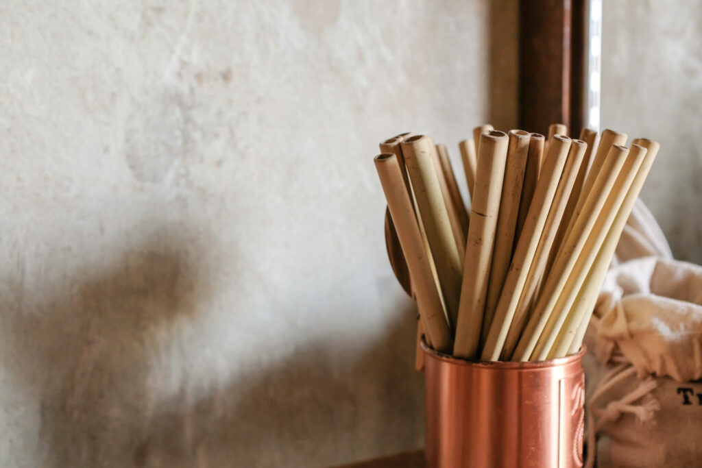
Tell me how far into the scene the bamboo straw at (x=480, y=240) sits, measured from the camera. Approximately 41.4 centimeters.
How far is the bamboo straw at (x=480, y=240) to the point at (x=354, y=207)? About 18.7 centimeters, straight-line.
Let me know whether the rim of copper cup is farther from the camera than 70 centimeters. no
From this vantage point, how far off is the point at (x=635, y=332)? Estimated at 48.7 centimeters.
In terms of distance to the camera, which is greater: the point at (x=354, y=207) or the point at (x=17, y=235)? The point at (x=354, y=207) is the farther one.
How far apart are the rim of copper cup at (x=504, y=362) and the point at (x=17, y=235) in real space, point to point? ~29.4 centimeters
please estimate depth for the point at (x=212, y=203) Depth: 53.1 centimeters.
